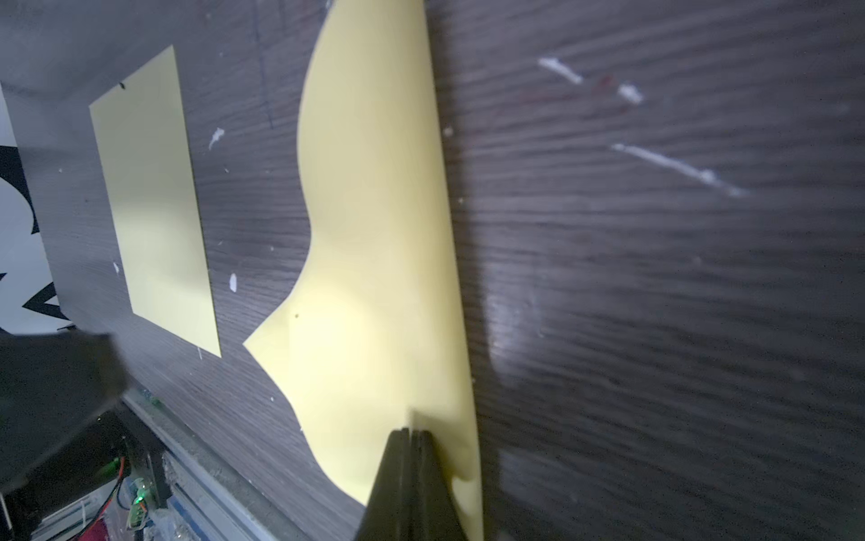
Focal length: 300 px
The pale yellow paper sheet at (358, 346): how far in front of the fingers, along the direction the hand points? In cm, please.
1.8 cm

Could you tell me the side and height adjustment to line the gripper up with the pale yellow paper sheet at (358, 346)? In cm, please.
Left by 2.1 cm, then up by 2.2 cm

